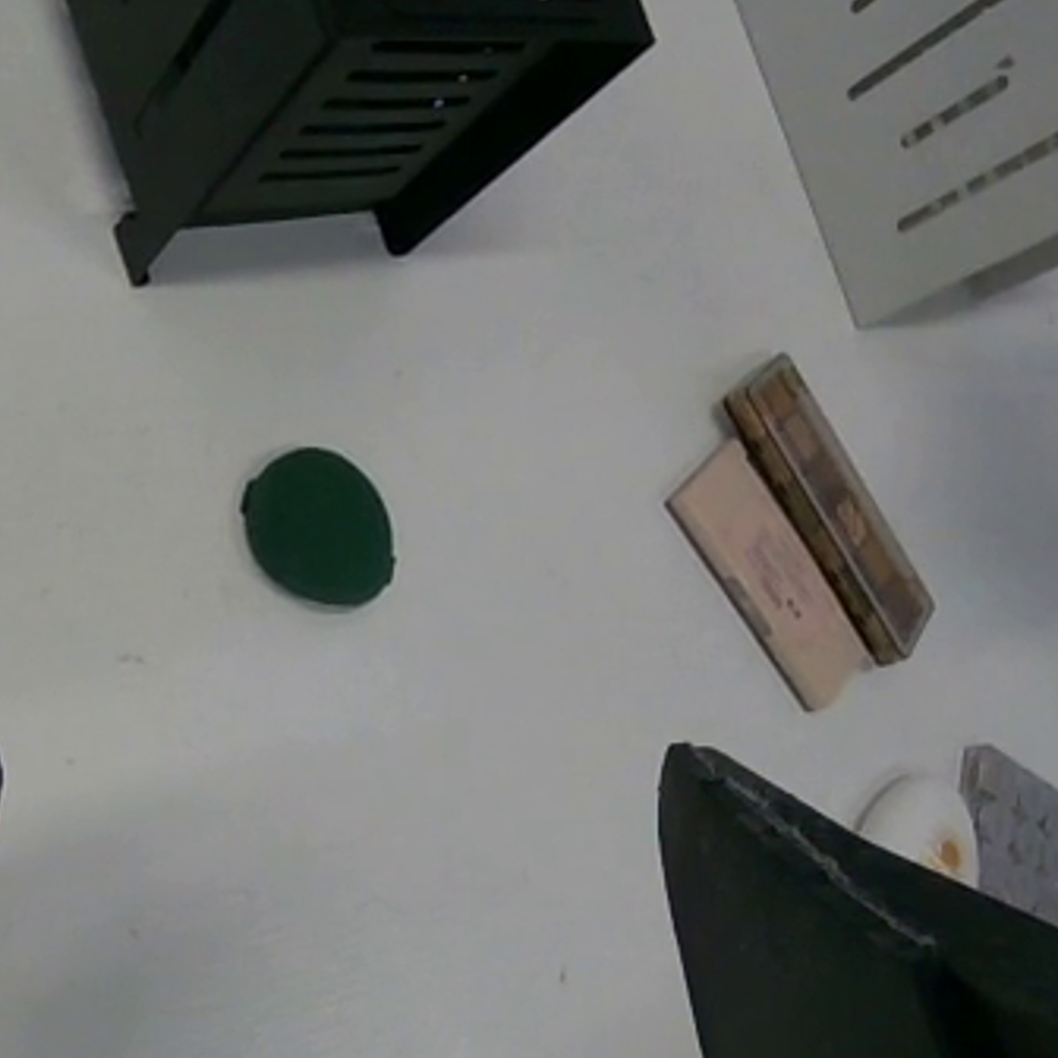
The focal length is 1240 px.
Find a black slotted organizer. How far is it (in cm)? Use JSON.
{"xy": [316, 36], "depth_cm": 27.8}
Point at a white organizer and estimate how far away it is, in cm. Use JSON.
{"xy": [980, 36], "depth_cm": 48.2}
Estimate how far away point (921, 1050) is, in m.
0.079
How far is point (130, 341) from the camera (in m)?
0.376
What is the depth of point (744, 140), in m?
0.548
